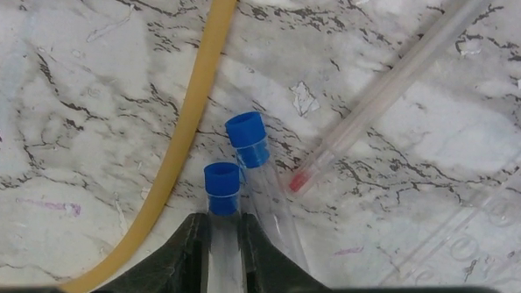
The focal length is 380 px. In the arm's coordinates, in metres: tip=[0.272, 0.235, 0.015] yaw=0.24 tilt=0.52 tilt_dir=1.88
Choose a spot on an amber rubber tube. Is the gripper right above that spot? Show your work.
Amber rubber tube: at (201, 109)
Spot straight below the gripper: (224, 220)
Gap right in the image ~ -0.007 m
Gap up in the image ~ 0.044 m
Image right, in the arm's axes = (cos(yaw), sin(yaw)) = (cos(0.24), sin(0.24)) = (0.971, 0.238)
Image up, in the arm's axes = (-sin(yaw), cos(yaw)) = (-0.238, 0.971)
Move = gap right * image right + gap up * image up = -0.007 * (0.971, 0.238) + 0.044 * (-0.238, 0.971) = (-0.017, 0.041) m
New position = tip + move = (0.272, 0.235) + (-0.017, 0.041) = (0.255, 0.276) m
Distance to move = sqrt((-0.017)**2 + 0.041**2) = 0.044 m
Lined up (within 0.02 m)? 0.044 >= 0.02, so no
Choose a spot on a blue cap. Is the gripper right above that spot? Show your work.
Blue cap: at (221, 179)
Spot straight below the gripper: (224, 220)
Gap right in the image ~ 0.000 m
Gap up in the image ~ 0.020 m
Image right, in the arm's axes = (cos(yaw), sin(yaw)) = (cos(0.24), sin(0.24)) = (0.971, 0.238)
Image up, in the arm's axes = (-sin(yaw), cos(yaw)) = (-0.238, 0.971)
Move = gap right * image right + gap up * image up = 0.000 * (0.971, 0.238) + 0.020 * (-0.238, 0.971) = (-0.005, 0.019) m
New position = tip + move = (0.272, 0.235) + (-0.005, 0.019) = (0.267, 0.254) m
Distance to move = sqrt((-0.005)**2 + 0.019**2) = 0.01965 m
Lined up (within 0.02 m)? 0.01965 < 0.02, so yes
